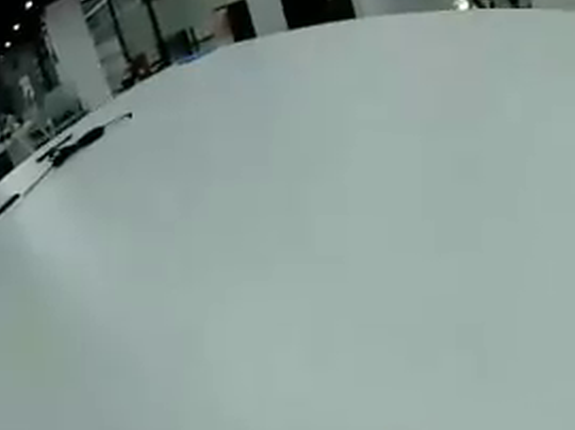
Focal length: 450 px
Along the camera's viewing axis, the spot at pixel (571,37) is 55.1 centimetres out.
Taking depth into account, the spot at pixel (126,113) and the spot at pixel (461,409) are 104.5 centimetres apart.
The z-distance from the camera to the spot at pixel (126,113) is 102.9 centimetres.
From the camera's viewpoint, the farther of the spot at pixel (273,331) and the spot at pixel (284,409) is the spot at pixel (273,331).
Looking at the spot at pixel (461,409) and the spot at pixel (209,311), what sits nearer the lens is the spot at pixel (461,409).
